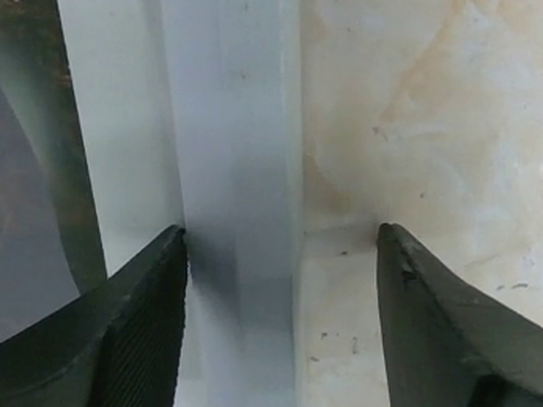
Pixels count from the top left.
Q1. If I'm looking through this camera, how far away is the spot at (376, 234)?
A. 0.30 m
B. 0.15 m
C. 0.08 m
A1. B.

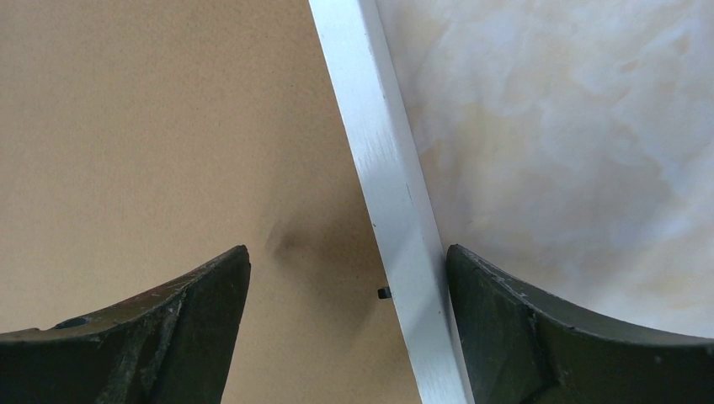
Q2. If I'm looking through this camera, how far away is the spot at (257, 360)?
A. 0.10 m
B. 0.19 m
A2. B.

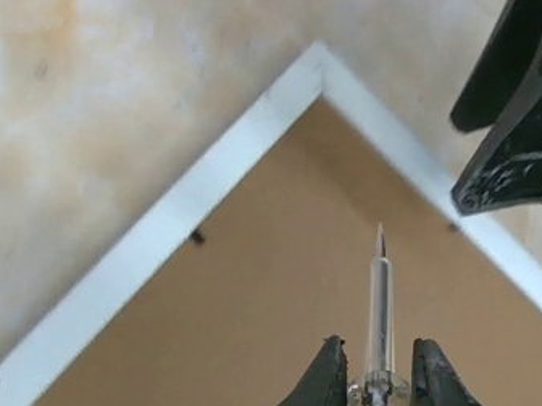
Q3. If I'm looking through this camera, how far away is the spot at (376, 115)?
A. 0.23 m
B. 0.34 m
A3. B.

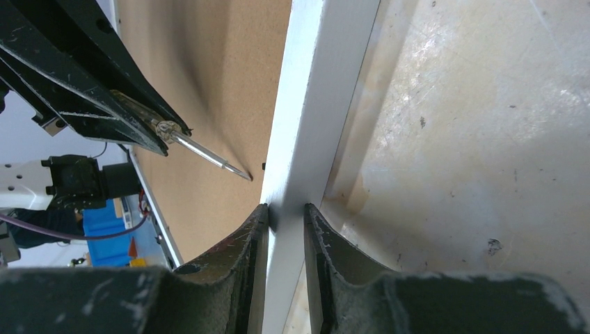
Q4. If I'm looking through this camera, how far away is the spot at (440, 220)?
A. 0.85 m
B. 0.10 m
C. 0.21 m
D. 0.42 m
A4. B.

